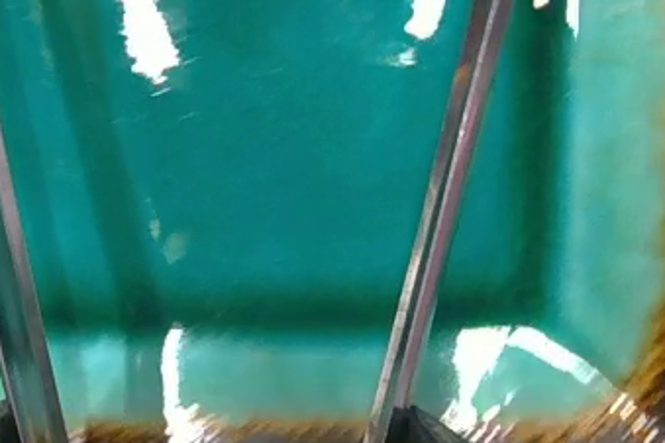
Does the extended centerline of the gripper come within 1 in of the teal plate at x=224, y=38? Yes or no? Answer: No
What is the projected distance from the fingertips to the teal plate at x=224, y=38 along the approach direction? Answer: 2.4 in
